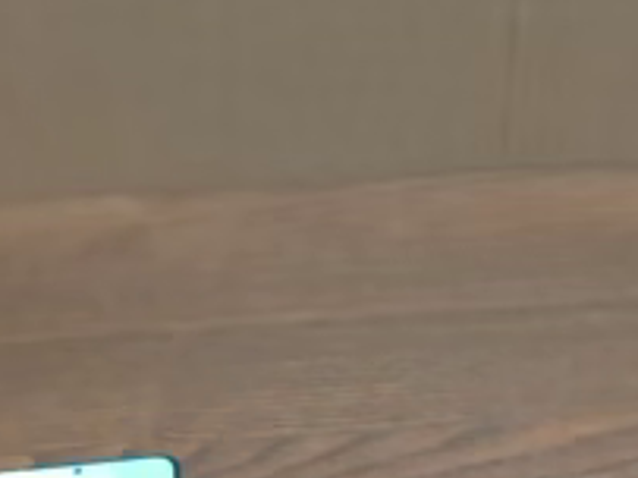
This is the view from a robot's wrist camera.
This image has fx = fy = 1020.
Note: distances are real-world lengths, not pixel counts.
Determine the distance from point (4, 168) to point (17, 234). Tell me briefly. The distance of point (4, 168) from point (17, 234) is about 56 mm.
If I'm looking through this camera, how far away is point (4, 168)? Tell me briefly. Point (4, 168) lies at roughly 614 mm from the camera.
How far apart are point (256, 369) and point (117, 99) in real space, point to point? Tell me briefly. The distance of point (256, 369) from point (117, 99) is about 227 mm.
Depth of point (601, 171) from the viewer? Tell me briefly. Looking through the camera, point (601, 171) is about 634 mm away.
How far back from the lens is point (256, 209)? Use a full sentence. As far as I can tell, point (256, 209) is 601 mm from the camera.
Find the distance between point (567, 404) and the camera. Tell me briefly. From the lens, point (567, 404) is about 419 mm away.
